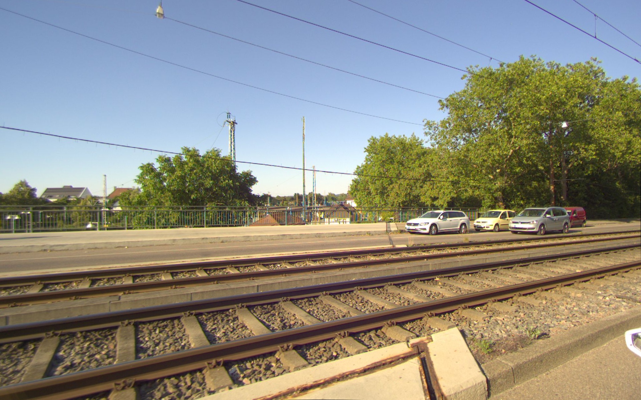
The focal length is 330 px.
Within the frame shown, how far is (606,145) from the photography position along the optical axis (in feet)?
103

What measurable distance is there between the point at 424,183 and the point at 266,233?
21.3m

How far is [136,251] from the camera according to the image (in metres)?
10.4

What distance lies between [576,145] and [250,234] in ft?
101

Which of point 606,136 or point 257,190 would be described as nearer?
point 257,190

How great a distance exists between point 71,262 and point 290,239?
7704mm

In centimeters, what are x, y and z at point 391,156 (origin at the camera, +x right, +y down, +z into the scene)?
(1319, -847, 6295)

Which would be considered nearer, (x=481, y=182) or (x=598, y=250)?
(x=598, y=250)

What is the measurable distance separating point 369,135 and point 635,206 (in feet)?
146

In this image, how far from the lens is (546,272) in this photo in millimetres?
6957

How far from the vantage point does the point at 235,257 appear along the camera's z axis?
7529mm

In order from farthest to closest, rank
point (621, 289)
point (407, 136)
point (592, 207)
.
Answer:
point (407, 136), point (592, 207), point (621, 289)

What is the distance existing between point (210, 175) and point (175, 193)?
2586mm

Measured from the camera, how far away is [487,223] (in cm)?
2275

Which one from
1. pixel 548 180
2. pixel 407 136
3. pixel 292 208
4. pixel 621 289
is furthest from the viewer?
pixel 407 136

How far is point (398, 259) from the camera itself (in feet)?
26.4

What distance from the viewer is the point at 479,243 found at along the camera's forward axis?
11.5 metres

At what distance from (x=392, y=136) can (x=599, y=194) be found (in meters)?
34.3

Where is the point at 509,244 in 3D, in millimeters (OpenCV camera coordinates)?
(6048, 1316, 10659)

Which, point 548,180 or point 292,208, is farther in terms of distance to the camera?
point 548,180

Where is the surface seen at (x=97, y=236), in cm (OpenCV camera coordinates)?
(-902, 130, 1314)

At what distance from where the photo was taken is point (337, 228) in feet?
60.9

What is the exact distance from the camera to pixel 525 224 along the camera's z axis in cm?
2064
